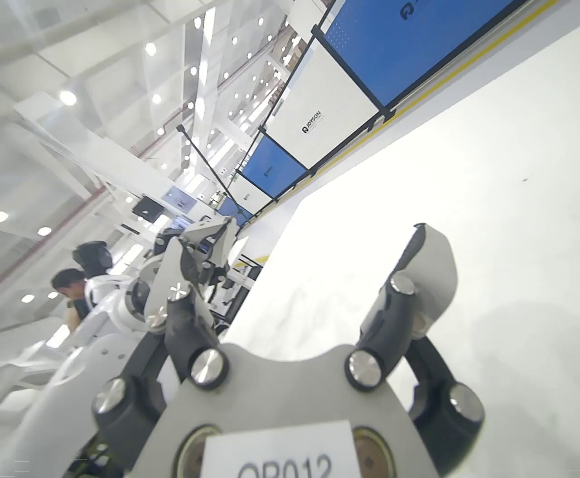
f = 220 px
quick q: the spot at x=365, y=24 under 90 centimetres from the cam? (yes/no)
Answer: No.
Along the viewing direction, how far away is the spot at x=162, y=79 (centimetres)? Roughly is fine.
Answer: Approx. 566 centimetres.
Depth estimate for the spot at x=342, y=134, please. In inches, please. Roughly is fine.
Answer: Approx. 101 inches.
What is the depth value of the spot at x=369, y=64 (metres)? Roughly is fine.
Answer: Approx. 1.90 metres.
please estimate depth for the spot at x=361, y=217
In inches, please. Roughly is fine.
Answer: Approx. 14 inches.
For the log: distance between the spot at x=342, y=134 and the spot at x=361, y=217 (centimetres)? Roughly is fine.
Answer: Approx. 253 centimetres.
